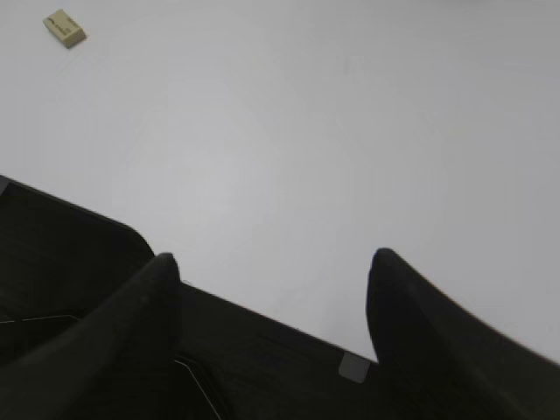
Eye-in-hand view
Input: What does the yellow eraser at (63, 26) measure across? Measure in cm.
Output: Close to 2.2 cm.
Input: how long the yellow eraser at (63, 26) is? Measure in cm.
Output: 3.4 cm.
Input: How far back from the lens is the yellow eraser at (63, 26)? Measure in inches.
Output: Roughly 15.2 in.
